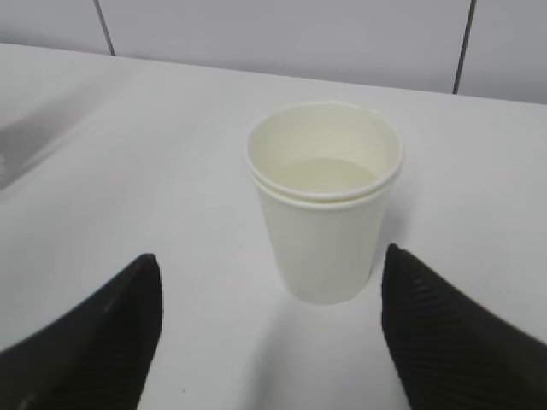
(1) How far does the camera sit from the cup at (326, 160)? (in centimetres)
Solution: 23.2 centimetres
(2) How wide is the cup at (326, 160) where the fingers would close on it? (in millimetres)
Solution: 64 millimetres
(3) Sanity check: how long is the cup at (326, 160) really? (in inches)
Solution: 4.1 inches
